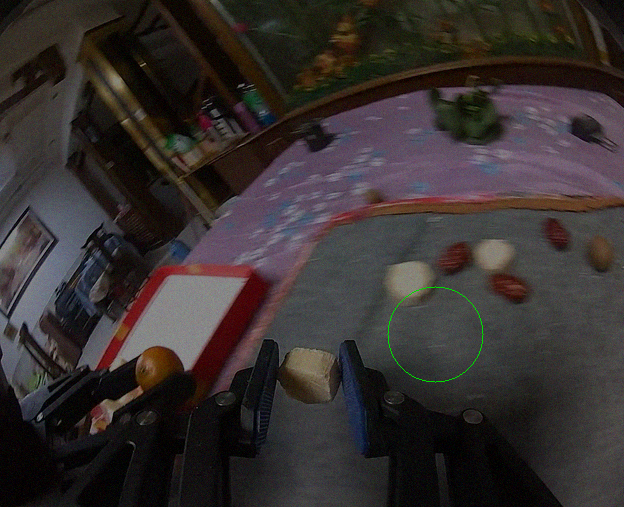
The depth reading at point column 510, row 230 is 17.6 cm.
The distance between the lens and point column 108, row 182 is 362.7 cm.
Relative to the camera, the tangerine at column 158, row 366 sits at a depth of 12.3 cm.
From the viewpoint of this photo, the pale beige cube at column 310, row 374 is 10.0 cm away.
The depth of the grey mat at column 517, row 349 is 11.9 cm.
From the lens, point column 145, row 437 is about 4.9 cm away.
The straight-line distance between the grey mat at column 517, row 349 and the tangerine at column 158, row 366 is 21.2 cm.
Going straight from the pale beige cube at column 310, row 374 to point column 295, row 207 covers 32.5 cm.
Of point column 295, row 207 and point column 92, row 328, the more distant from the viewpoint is point column 92, row 328.
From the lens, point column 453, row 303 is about 16.5 cm away.
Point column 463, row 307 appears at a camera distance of 16.0 cm.
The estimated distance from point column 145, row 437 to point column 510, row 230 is 25.5 cm.
